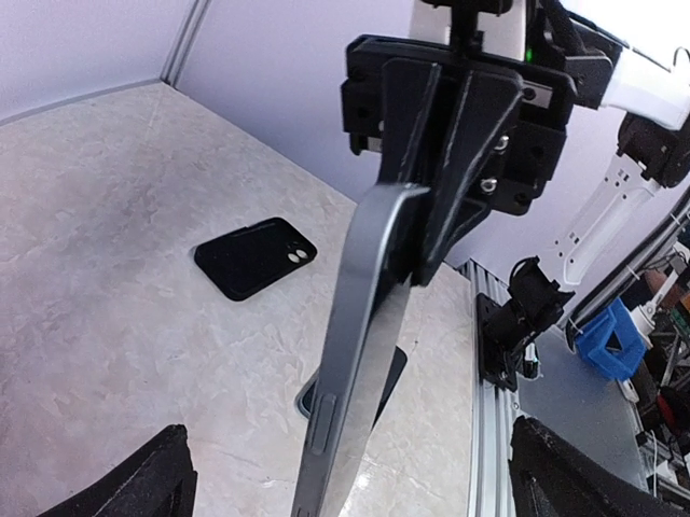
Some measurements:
Going by depth from the camera, is the phone located at [361, 357] the nearer one relative to the spot at pixel [267, 97]?
=> Yes.
Distance of the spot at pixel [83, 217] from the lens? Tell me briefly.
=> About 0.325 meters.
For the spot at pixel [411, 341] and the spot at pixel [376, 31], which is farther from the camera? Tell me briefly.
=> The farther one is the spot at pixel [376, 31].
Looking at this photo, is the spot at pixel [108, 245] farther from the camera than the spot at pixel [413, 402]?
=> No.
What's the distance to the spot at pixel [240, 38] from the camera position? Tell me briefly.
=> Around 0.633 meters.
Between the phone located at [361, 357] and the spot at pixel [108, 245], how far is it? Tell me briefly.
=> Looks like 0.343 meters.
For the log: distance between the spot at pixel [83, 217] and the spot at pixel [413, 402]? Tell me briefly.
=> I get 0.399 meters.
